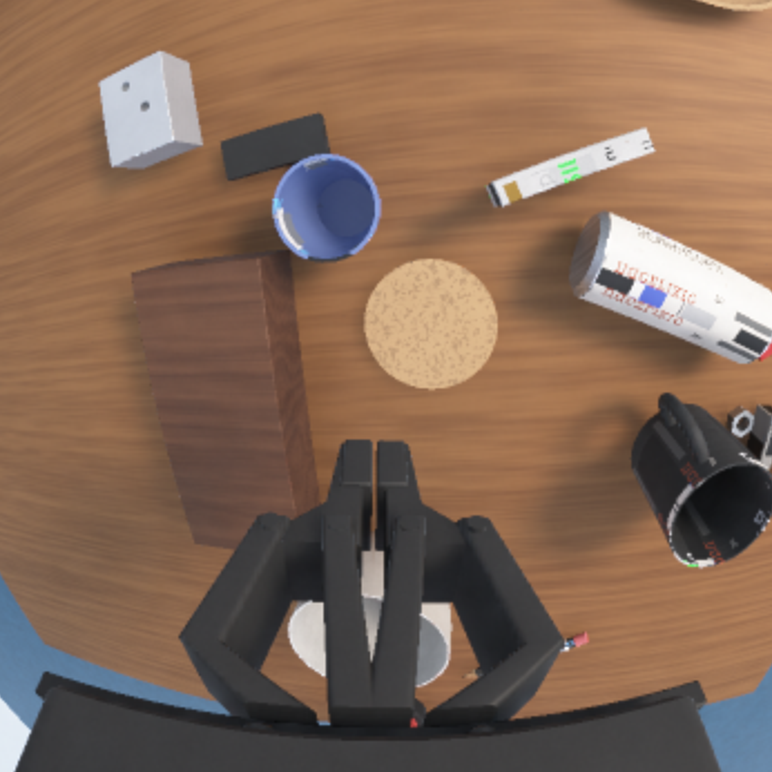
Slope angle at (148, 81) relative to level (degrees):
0 deg
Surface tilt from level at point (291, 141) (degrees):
0 deg
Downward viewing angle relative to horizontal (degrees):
67 deg
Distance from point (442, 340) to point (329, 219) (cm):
10.6 centimetres
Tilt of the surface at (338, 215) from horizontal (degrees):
0 deg
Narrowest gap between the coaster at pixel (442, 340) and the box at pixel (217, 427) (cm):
4.7 centimetres
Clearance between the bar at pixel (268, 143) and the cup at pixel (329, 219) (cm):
1.5 centimetres
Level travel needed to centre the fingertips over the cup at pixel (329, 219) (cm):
8.9 centimetres
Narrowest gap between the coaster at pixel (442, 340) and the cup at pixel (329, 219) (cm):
2.9 centimetres
